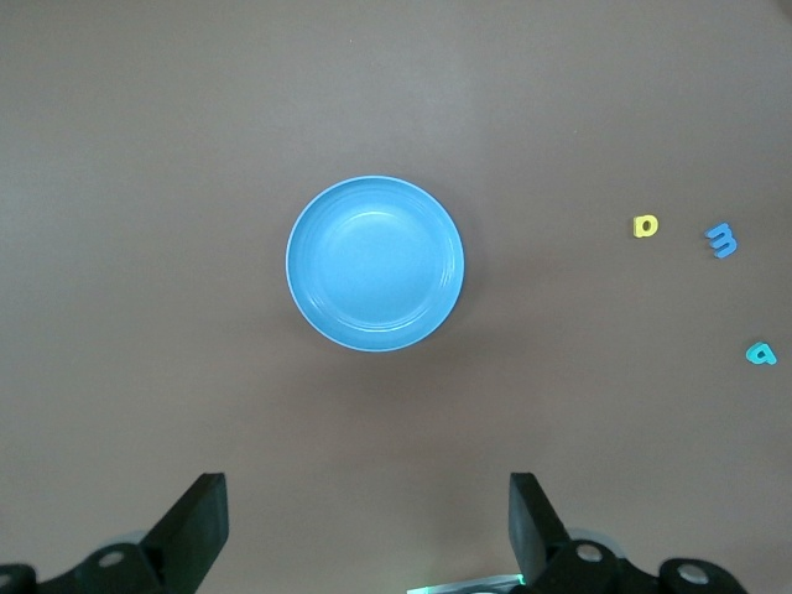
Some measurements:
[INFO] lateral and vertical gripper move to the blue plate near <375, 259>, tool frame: left: 18 millimeters and up: 77 millimeters
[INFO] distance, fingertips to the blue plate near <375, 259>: 397 millimeters
